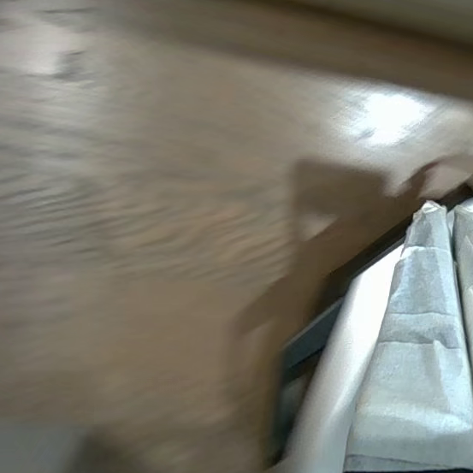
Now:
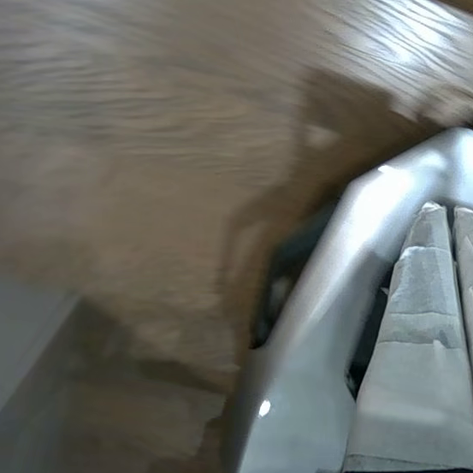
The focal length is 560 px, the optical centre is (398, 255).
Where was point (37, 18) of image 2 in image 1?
[17, 152]
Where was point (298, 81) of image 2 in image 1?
[285, 176]
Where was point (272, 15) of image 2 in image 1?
[252, 116]
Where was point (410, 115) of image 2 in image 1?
[403, 196]
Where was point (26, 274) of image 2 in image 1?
[24, 413]
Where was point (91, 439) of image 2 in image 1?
out of view
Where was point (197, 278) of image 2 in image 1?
[204, 392]
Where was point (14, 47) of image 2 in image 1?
out of view
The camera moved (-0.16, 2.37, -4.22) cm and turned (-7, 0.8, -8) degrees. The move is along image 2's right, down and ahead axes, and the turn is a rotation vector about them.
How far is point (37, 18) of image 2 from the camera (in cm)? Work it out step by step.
Same point in image 1: (17, 152)
Lens distortion: too large to triangulate
Estimated depth ≈ 76.4 cm
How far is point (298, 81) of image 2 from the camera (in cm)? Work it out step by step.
Same point in image 1: (285, 176)
Lens distortion: small
With the camera's turn undone = (285, 176) rotated by (7, -0.8, 8) degrees = (291, 88)
Shift in x = 291 − 298 = -7 px, too small to triangulate
Estimated depth ≈ 86.9 cm
